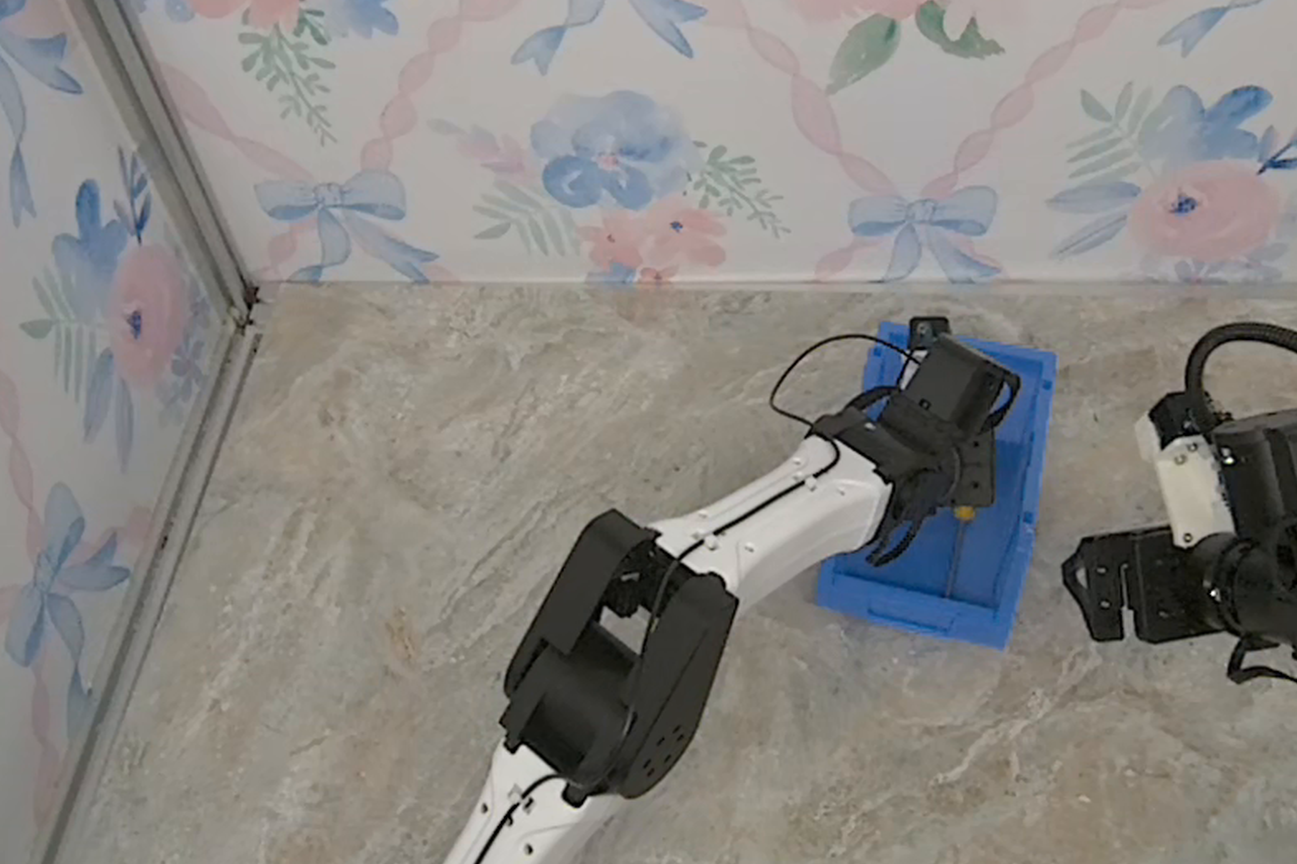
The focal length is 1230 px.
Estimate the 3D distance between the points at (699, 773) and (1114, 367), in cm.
55.2
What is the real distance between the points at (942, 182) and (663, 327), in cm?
30.1
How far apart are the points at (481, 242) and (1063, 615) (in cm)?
65.3
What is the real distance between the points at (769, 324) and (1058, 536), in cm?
34.8
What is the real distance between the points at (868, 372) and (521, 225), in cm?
39.6
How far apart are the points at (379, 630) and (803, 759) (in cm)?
35.6
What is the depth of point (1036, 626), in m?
0.99
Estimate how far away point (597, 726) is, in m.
0.63
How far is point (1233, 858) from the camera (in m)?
0.88
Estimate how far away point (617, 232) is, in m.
1.21
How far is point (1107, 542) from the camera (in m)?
0.75
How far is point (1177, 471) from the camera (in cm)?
75.5
